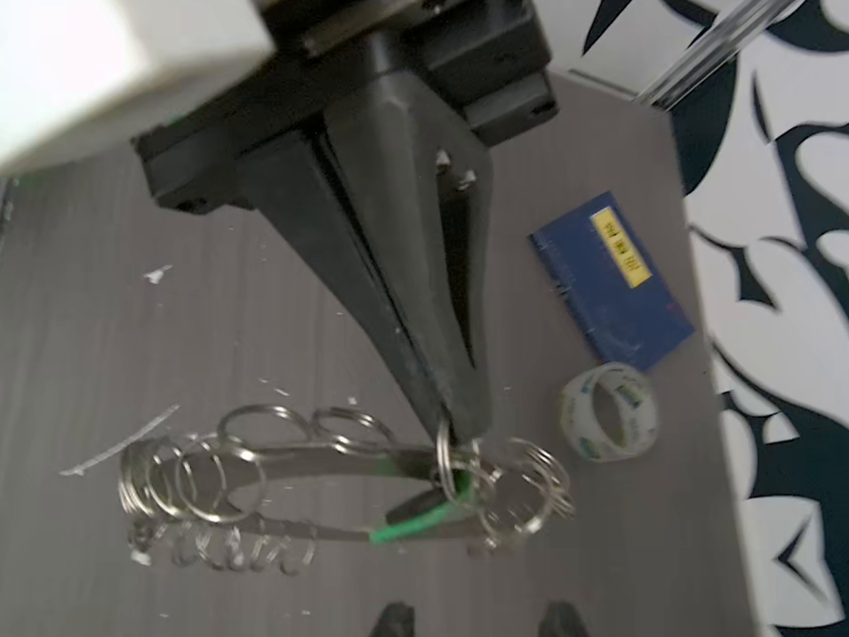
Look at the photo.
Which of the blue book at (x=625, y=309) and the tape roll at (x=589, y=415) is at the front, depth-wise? The tape roll, by the look of it.
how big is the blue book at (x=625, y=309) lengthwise Approximately 185 millimetres.
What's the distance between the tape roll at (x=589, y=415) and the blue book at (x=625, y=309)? My estimate is 150 millimetres.
